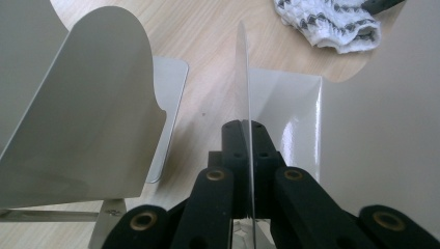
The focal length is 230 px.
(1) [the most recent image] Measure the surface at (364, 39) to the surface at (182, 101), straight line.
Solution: 0.213 metres
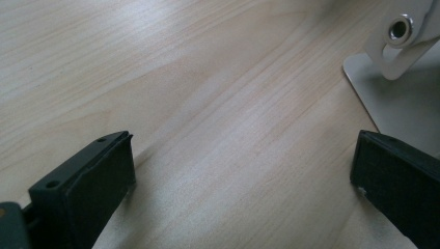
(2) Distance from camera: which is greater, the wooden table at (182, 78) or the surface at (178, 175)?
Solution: The wooden table at (182, 78)
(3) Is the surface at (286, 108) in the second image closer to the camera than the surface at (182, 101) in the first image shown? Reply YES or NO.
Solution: YES
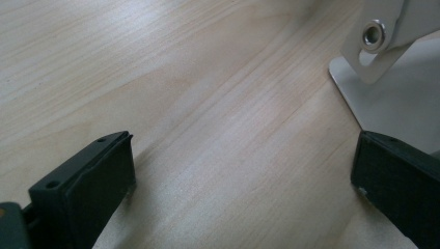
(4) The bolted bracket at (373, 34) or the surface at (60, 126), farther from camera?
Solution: The surface at (60, 126)
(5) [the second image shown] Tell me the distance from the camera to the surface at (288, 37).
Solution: 0.139 metres
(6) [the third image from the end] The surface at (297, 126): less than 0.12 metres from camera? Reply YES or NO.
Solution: NO
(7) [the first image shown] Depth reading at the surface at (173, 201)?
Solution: 0.214 metres
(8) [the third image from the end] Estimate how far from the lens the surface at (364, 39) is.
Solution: 0.248 metres
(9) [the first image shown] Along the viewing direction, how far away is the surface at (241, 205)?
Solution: 0.078 metres
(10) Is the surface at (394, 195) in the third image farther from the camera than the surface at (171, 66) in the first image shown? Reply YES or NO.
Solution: NO
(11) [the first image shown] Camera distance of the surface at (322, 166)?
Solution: 0.222 metres
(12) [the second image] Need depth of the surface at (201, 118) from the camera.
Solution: 0.113 metres
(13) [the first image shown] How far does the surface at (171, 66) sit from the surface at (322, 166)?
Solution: 0.191 metres
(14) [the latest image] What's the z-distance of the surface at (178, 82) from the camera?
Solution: 0.123 metres
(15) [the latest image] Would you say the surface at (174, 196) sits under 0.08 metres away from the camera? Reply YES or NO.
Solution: NO
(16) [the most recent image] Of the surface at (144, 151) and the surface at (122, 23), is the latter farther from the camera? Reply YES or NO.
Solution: YES
